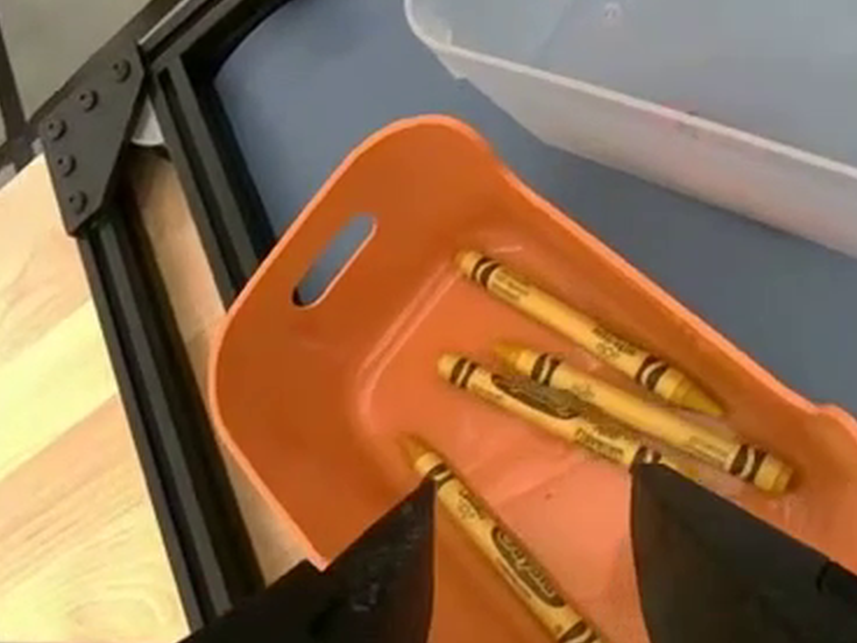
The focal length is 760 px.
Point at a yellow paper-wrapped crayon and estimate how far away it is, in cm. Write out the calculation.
Position in the image: (746, 462)
Edge pixels: (498, 345), (789, 482)
Span in the image = sqrt((789 - 498)^2 + (482 - 345)^2) = 322 px
True span: about 8.9 cm
Distance = focal length * true span / span in the image = 760 * 8.9 / 322 = 21.0 cm
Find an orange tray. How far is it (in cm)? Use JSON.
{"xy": [327, 385], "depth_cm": 24.0}
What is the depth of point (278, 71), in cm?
29.7
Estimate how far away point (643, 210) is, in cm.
22.8
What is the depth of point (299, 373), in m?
0.23
